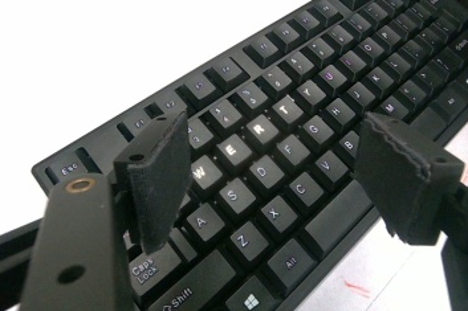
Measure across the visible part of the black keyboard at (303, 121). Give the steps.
Physical span ≈ 12.6 cm
Endpoints: (252, 37), (367, 228)
Span in the image = √((367 − 252)² + (228 − 37)²) = 223 px
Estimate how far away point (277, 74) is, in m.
0.16
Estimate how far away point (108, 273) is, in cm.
5.1
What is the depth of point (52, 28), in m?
0.19
